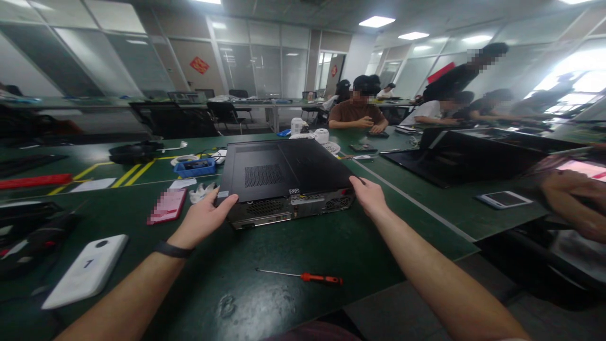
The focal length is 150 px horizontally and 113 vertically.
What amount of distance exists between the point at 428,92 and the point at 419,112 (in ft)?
1.788

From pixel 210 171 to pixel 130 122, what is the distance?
2.505m

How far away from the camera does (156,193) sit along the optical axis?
560 millimetres

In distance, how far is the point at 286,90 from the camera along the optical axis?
6.884 m

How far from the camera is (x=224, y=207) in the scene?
0.973 feet

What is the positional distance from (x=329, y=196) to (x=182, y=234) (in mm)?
324

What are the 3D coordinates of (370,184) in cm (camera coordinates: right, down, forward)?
(19.1, 4.7, 38.5)

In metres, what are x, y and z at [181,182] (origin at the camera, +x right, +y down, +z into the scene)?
(-0.463, 0.064, 0.605)

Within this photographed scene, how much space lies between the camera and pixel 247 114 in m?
4.335

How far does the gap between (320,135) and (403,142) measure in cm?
74.0

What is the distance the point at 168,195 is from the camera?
0.515m

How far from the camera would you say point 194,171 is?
0.623m

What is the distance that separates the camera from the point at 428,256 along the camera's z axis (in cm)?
26.0

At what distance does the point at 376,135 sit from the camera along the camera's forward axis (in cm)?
124.2

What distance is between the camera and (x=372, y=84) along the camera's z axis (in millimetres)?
1197

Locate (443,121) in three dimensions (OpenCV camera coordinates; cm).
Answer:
(159.3, -71.0, 161.7)

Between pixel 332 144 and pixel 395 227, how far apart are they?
0.664 metres
